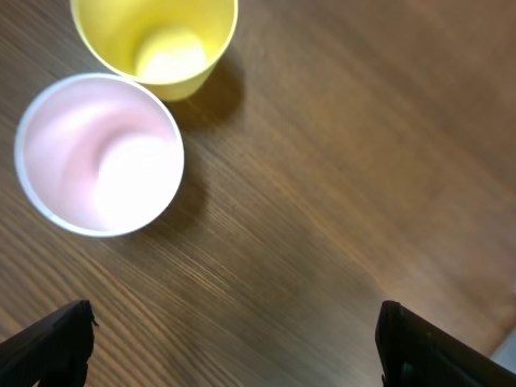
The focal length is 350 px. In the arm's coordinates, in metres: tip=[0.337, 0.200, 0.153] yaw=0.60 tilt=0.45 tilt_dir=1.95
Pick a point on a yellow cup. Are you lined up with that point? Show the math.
Yellow cup: at (158, 39)
Spot straight below the gripper: (212, 236)
Error right in the picture ≈ -0.039 m
Error up in the picture ≈ 0.141 m
Picture right, in the arm's axes = (cos(yaw), sin(yaw)) = (cos(0.60), sin(0.60)) = (0.825, 0.565)
Picture up, in the arm's axes = (-sin(yaw), cos(yaw)) = (-0.565, 0.825)
Move = error right · picture right + error up · picture up = -0.039 · (0.825, 0.565) + 0.141 · (-0.565, 0.825) = (-0.112, 0.094) m
Target = tip + move = (0.337, 0.200) + (-0.112, 0.094) = (0.225, 0.294) m
Length of the move = √((-0.112)² + 0.094²) = 0.146 m
Lined up (within 0.02 m)? 0.146 ≥ 0.02, so no
